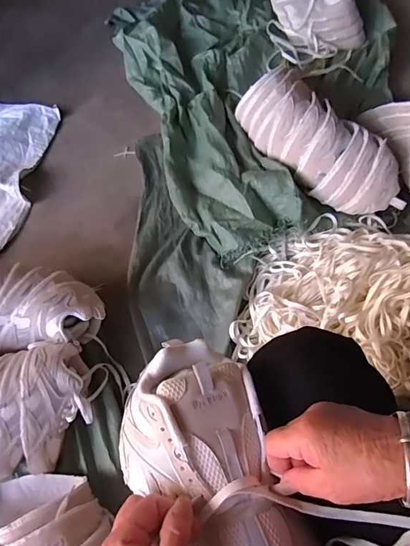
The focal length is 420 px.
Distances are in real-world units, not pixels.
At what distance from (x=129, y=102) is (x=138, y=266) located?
531mm

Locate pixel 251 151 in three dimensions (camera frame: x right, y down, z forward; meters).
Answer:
(0.108, -0.275, 0.973)

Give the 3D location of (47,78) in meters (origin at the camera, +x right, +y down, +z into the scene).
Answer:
(-0.471, -0.579, 1.303)

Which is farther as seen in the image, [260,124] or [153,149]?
[153,149]

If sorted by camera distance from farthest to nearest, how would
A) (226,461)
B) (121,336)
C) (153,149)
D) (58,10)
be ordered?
(58,10)
(153,149)
(121,336)
(226,461)

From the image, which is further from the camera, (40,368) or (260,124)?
(260,124)

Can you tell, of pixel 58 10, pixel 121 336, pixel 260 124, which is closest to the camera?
pixel 121 336

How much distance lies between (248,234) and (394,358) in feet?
1.247

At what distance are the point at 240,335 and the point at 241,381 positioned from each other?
18.23 inches

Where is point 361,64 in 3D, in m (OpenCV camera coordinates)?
(0.421, -0.556, 1.147)

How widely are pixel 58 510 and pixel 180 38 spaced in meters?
1.222

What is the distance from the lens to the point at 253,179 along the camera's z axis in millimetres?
906

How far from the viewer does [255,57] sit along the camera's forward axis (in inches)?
46.08

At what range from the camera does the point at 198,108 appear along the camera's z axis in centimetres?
108.4

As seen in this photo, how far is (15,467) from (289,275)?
0.639 m

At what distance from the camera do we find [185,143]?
1.063 metres

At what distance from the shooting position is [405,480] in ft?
0.868

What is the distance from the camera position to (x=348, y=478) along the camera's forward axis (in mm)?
278

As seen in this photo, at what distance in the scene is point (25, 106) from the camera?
1207 millimetres

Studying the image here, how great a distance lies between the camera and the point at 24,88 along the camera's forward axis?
1.294 metres

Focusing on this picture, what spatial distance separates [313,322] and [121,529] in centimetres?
53.0

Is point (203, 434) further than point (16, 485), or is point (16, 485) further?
point (16, 485)

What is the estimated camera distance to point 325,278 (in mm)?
787
